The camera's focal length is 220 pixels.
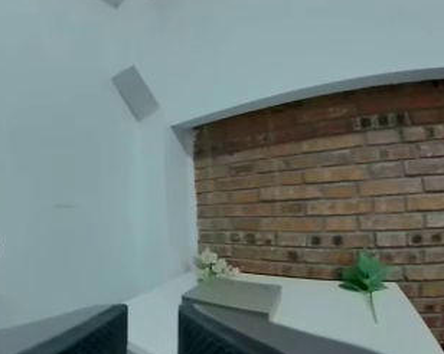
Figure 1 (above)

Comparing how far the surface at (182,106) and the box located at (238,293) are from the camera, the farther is the surface at (182,106).
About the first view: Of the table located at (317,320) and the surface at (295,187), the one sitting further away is the surface at (295,187).
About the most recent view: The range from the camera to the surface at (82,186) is 650 millimetres.
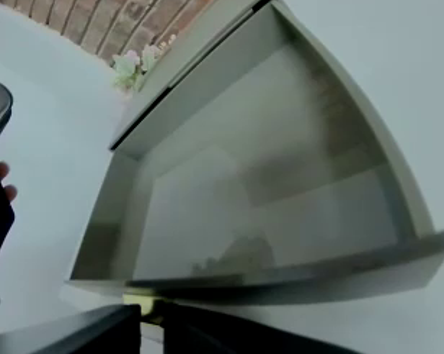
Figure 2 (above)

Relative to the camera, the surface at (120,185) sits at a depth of 245 millimetres.
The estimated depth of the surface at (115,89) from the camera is 557 millimetres.
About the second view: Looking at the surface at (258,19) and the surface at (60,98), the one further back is the surface at (60,98).
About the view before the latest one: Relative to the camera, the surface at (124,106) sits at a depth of 907 millimetres.
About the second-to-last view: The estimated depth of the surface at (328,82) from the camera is 721 millimetres.
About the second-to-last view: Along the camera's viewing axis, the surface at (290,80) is 771 millimetres out.
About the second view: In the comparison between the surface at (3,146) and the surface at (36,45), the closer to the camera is the surface at (3,146).
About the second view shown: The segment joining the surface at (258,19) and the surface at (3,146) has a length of 572 millimetres.
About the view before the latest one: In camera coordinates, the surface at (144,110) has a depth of 931 millimetres.
